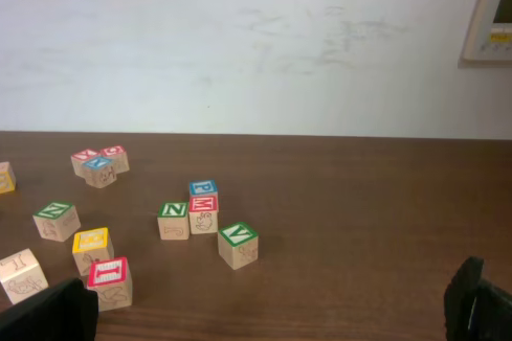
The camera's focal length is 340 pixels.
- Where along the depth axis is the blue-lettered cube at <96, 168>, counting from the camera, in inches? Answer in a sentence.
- From the look of it, the blue-lettered cube at <96, 168> is 17.7 inches from the camera.
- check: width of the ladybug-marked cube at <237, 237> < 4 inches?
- yep
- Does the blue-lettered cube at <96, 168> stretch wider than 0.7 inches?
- yep
